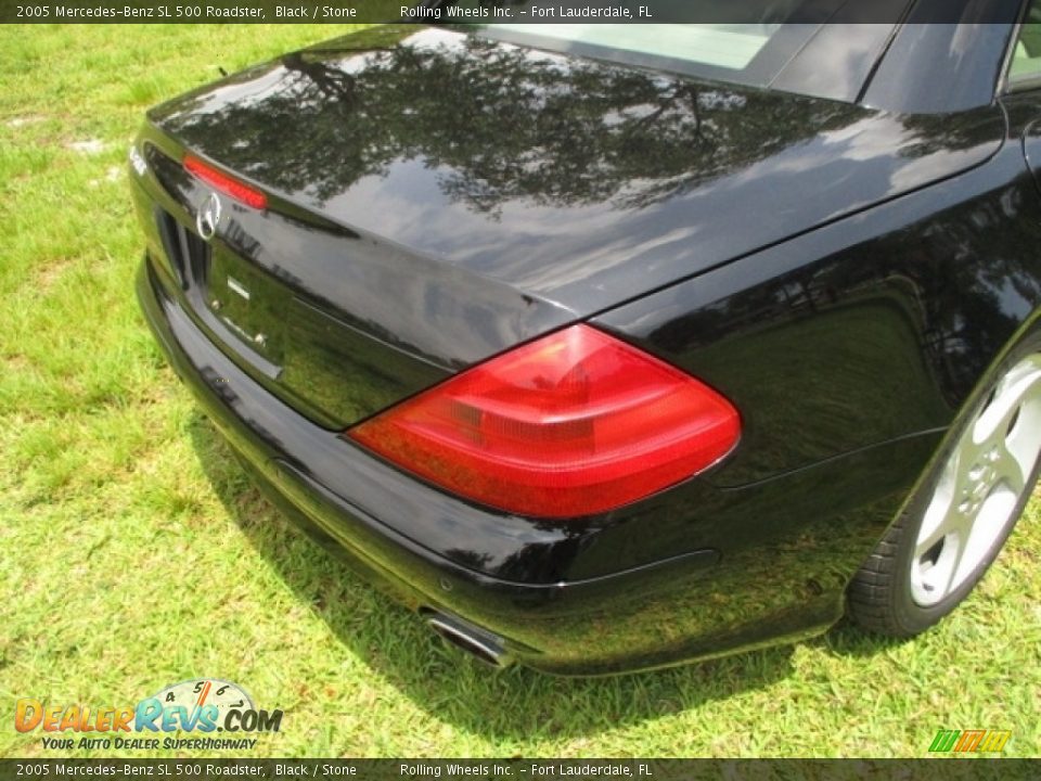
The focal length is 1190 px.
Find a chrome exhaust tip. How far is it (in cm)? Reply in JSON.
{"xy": [470, 640], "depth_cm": 166.1}
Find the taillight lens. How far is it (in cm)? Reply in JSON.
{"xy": [560, 426], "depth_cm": 146.0}
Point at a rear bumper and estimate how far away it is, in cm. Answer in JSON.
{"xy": [436, 525], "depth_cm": 153.9}
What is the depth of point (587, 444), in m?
1.47
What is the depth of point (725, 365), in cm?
147.1
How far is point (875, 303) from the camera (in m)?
1.54
